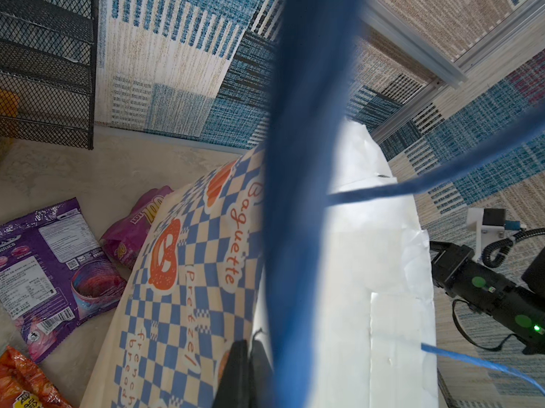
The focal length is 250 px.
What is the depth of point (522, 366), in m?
0.554
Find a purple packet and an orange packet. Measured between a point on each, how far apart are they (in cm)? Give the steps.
Purple packet: at (45, 267), depth ≈ 32.8 cm
Orange packet: at (11, 407), depth ≈ 25.9 cm
Offset in the image plane ≈ 12.6 cm
Depth offset = 32.8 − 25.9 = 6.9 cm
Total distance = √(offset in the image plane² + depth offset²) = √(12.6² + 6.9²) = 14.4 cm
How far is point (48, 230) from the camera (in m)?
0.352
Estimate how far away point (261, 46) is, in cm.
47.6
